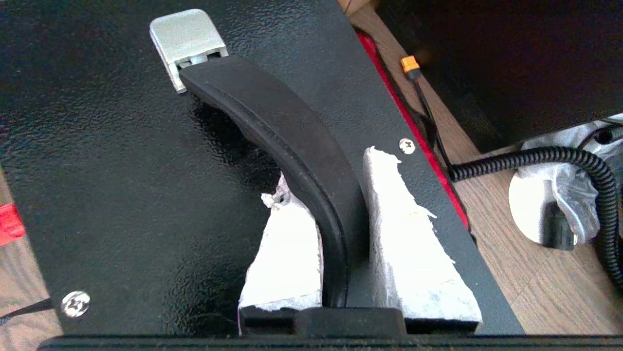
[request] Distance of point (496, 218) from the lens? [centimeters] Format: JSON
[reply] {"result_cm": 44.6}
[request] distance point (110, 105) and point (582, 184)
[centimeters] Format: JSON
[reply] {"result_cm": 54.5}
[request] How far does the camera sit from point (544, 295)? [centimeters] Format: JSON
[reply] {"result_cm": 43.5}
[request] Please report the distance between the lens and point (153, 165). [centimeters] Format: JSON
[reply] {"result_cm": 14.4}
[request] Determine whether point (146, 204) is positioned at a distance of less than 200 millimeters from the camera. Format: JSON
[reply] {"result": true}
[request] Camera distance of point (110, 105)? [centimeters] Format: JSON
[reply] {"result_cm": 14.4}
